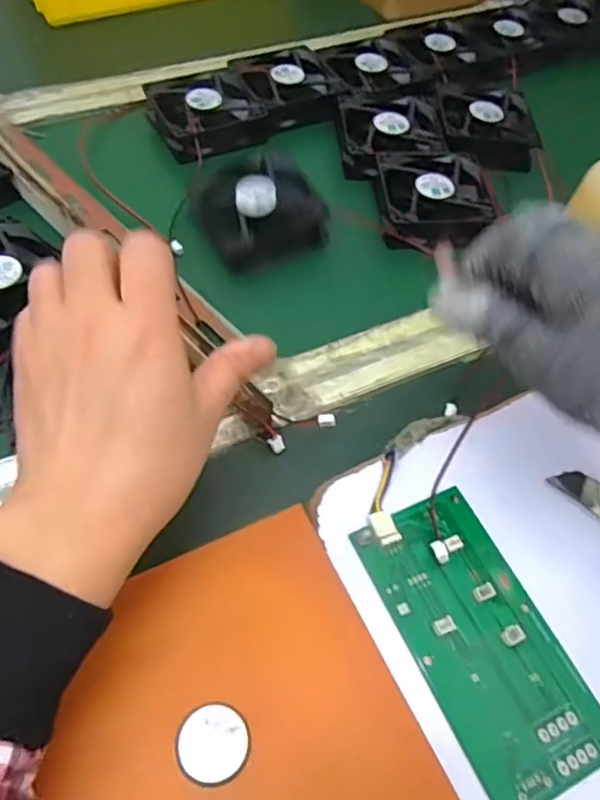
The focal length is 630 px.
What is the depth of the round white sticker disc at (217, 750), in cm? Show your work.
Edge pixels: (212, 703), (212, 787)
Real span: about 3.4 cm
Span in the image = 787 - 703 = 84 px
Depth = focal length * real span / span in the image = 630 * 3.4 / 84 = 25.5 cm
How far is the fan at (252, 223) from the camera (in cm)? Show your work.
Edge pixels: (198, 230), (316, 190)
Real span: about 9.0 cm
Span in the image = sqrt((316 - 198)^2 + (230 - 190)^2) = 125 px
Depth = focal length * real span / span in the image = 630 * 9.0 / 125 = 45.4 cm
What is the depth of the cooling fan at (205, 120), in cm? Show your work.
Edge pixels: (153, 128), (262, 105)
Real span: about 9.2 cm
Span in the image = sqrt((262 - 153)^2 + (128 - 105)^2) = 111 px
Depth = focal length * real span / span in the image = 630 * 9.2 / 111 = 52.2 cm
